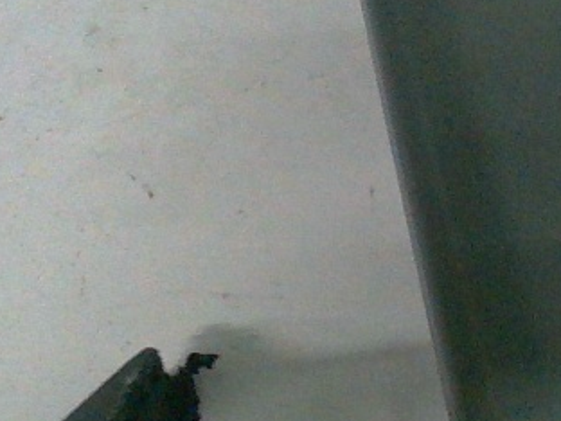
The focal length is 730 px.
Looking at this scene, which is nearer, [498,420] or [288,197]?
[498,420]

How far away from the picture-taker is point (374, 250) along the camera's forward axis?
11.5 centimetres

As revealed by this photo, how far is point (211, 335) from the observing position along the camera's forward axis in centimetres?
11.0

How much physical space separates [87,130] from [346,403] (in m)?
0.064

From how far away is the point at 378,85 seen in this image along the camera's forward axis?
12.9cm

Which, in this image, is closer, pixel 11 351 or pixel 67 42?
pixel 11 351

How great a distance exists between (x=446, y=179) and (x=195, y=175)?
42mm

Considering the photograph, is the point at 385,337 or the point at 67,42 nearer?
the point at 385,337

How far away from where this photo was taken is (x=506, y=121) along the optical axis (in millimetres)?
122

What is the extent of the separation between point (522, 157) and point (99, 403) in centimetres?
7.6

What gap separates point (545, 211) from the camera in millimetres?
114

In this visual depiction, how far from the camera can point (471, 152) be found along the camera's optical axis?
0.390 ft

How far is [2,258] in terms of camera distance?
0.119m

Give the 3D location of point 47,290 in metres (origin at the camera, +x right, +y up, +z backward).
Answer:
(-0.035, -0.012, -0.116)

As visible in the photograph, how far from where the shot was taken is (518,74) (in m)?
0.127

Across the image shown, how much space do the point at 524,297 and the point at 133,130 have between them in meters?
0.071

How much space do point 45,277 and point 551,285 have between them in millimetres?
78

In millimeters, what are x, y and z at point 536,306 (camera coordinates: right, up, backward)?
(39, -15, -107)

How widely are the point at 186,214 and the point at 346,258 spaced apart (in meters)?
0.027

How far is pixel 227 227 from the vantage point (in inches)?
4.69

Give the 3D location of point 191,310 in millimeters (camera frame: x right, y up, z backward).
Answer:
(-13, -15, -113)
